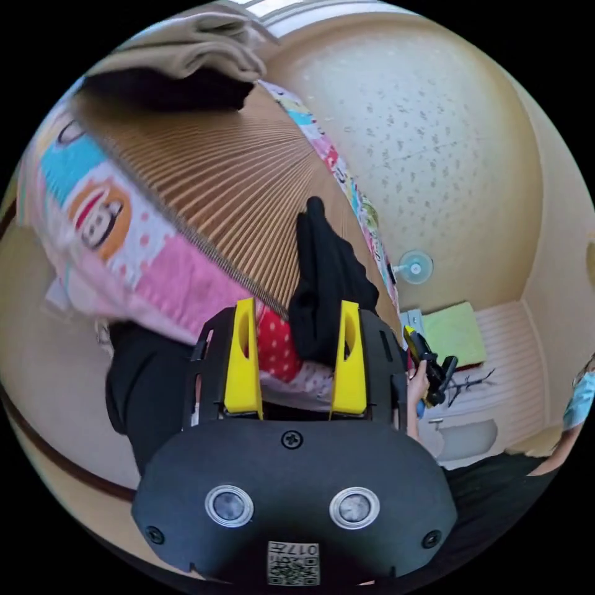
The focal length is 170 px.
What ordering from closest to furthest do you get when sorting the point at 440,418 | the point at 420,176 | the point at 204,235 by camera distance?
the point at 204,235 → the point at 420,176 → the point at 440,418

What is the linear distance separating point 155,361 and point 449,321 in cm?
281.9

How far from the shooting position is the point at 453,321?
1.86m

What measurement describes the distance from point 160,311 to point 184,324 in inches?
1.04

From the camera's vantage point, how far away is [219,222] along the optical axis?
0.17 meters

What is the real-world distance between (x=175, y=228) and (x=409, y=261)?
70.20 inches

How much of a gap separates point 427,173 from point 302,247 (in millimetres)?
1581

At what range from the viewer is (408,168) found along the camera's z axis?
99.7cm

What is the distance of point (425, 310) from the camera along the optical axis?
2209mm

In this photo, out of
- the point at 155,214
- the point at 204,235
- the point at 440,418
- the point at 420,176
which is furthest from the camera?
the point at 440,418

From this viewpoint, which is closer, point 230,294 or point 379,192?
point 230,294

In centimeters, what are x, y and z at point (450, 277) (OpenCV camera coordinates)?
(185.3, -31.2, 168.1)

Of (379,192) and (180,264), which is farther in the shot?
(379,192)

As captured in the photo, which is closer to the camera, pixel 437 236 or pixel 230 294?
pixel 230 294

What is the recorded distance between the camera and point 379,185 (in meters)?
1.17

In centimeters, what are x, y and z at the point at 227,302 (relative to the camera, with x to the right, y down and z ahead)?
(-7.8, 0.0, 17.3)

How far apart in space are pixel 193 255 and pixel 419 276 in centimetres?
179.2

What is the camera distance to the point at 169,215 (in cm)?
12.8

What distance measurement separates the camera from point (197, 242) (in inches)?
5.99

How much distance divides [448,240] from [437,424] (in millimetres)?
2172

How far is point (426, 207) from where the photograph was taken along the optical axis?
3.928 feet

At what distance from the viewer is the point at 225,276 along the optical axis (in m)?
0.17

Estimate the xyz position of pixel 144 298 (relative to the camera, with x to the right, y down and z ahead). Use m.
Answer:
(-0.138, -0.004, 0.116)
